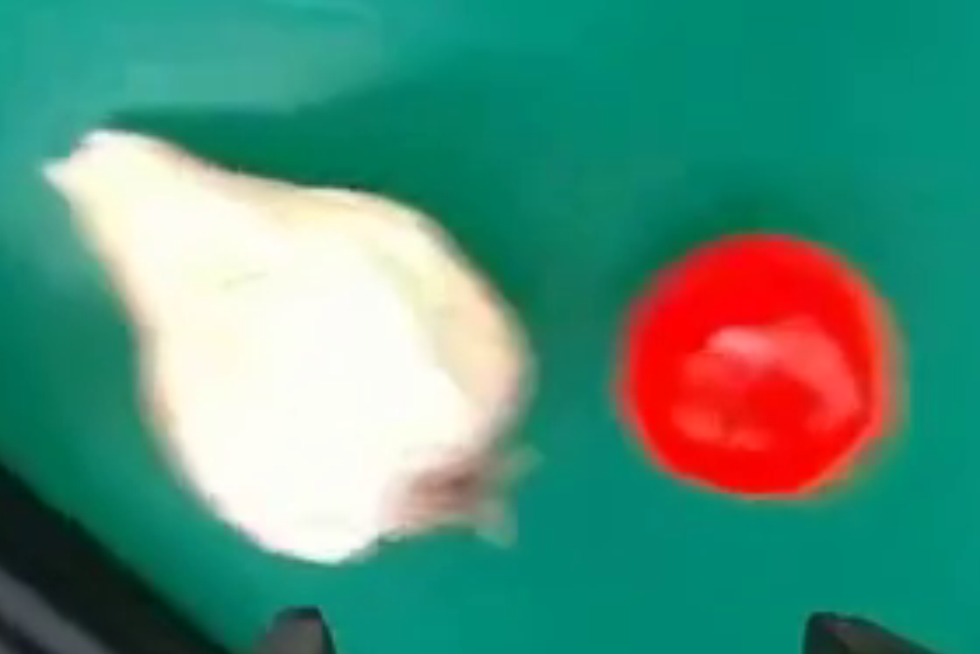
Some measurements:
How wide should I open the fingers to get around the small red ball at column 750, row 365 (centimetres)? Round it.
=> The small red ball at column 750, row 365: about 3 cm.
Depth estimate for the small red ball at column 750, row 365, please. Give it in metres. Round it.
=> That's 0.13 m.
